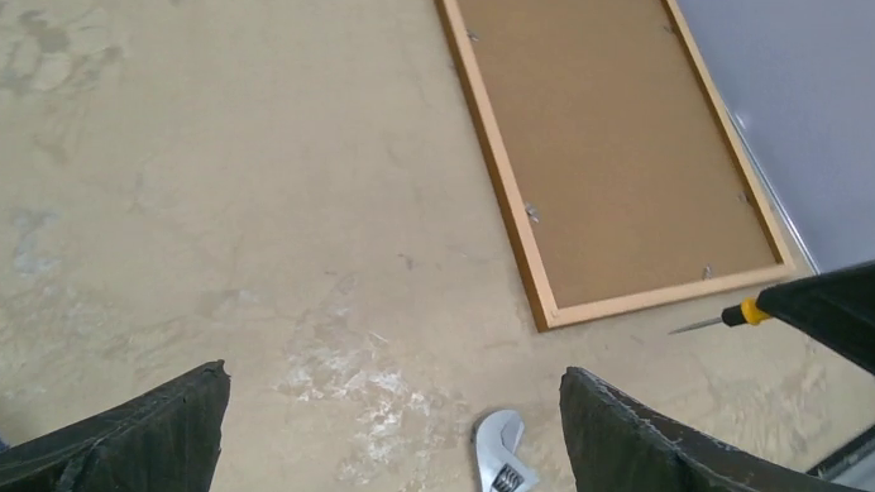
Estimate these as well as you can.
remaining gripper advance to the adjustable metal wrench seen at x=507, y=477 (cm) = 9.7
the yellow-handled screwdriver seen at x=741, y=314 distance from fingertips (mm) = 300
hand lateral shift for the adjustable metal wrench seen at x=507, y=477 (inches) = right 3.0
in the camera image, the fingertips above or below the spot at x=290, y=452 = above
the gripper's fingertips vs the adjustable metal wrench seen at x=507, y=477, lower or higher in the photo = higher
